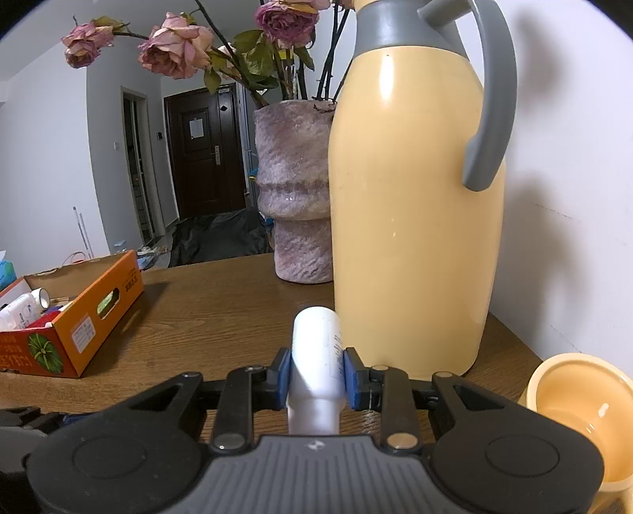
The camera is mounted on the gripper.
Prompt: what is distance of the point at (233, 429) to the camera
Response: That's 6 cm.

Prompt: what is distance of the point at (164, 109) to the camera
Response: That's 363 cm.

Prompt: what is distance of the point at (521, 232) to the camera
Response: That's 30 cm.

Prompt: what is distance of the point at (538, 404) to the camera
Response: That's 13 cm.

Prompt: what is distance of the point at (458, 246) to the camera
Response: That's 17 cm.

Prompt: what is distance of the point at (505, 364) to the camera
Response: That's 23 cm.

